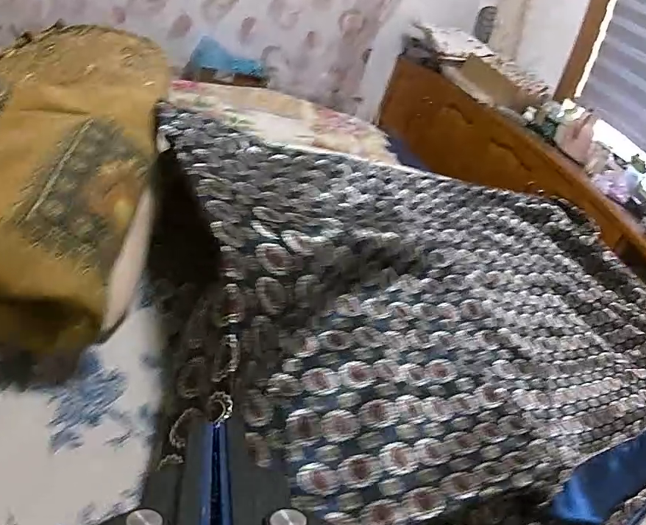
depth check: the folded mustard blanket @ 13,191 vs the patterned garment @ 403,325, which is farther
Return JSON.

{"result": "patterned garment"}

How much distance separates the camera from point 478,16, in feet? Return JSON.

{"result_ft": 7.2}

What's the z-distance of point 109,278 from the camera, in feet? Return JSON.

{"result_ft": 0.6}

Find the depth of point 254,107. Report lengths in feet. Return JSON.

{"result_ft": 4.4}

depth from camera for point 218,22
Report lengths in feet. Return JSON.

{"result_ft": 6.0}

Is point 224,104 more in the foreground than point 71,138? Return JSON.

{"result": false}

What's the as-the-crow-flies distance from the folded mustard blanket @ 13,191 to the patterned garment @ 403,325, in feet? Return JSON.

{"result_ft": 0.7}

